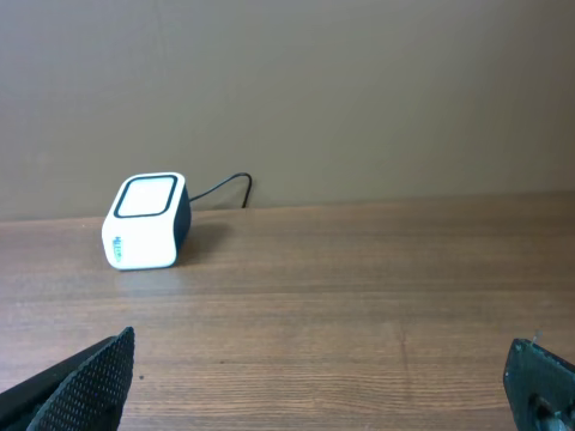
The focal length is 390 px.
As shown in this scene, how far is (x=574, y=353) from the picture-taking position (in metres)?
0.306

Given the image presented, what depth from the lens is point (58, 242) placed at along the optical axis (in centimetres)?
60.1

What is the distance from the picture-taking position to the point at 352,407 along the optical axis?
0.948 feet

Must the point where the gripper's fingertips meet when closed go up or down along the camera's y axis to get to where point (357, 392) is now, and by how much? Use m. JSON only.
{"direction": "down", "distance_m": 0.104}

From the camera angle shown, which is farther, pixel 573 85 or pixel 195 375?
pixel 573 85

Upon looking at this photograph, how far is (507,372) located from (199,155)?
1.907 ft

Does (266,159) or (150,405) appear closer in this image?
(150,405)

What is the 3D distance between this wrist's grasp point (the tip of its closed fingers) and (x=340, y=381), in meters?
0.242

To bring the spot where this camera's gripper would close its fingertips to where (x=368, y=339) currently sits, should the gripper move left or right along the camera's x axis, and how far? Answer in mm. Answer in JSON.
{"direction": "right", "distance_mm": 67}

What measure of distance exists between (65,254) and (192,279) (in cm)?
21.7

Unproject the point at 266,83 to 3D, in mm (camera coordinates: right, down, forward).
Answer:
(-29, -191, 564)

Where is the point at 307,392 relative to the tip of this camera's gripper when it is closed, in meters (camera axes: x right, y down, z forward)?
(0.009, 0.105, 0.212)

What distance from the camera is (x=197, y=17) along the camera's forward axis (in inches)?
21.07

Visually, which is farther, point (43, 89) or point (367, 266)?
point (43, 89)

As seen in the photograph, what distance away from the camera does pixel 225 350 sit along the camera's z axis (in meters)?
0.359

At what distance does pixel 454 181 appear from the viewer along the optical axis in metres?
0.602

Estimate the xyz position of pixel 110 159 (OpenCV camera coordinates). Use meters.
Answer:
(-0.280, -0.089, 0.641)

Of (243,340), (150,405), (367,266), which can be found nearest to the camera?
(150,405)

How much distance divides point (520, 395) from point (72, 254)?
59.2 centimetres

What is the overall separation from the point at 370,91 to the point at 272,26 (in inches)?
6.40

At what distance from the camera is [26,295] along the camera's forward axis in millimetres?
481

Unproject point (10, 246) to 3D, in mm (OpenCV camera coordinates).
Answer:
(-408, 45, 605)

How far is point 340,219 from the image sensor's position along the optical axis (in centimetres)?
57.4

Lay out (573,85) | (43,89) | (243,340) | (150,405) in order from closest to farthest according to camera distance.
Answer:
(150,405) < (243,340) < (573,85) < (43,89)

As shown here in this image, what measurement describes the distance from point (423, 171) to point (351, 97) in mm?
164

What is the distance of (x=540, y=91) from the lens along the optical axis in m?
0.530

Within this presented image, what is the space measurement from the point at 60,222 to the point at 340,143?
480 millimetres
